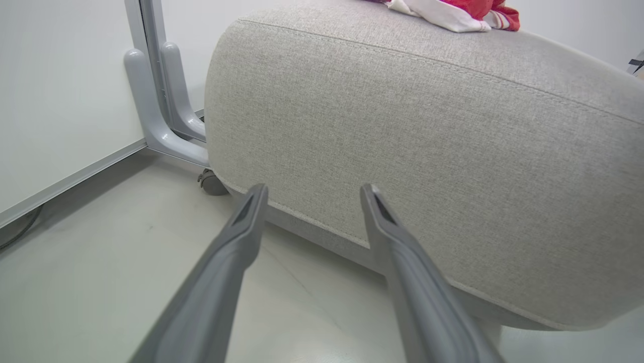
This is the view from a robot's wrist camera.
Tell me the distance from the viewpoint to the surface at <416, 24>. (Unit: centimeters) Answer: 24.1
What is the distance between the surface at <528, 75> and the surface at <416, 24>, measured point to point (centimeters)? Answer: 11.0
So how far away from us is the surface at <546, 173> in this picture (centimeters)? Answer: 19.2
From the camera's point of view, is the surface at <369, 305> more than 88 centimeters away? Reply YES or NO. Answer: NO
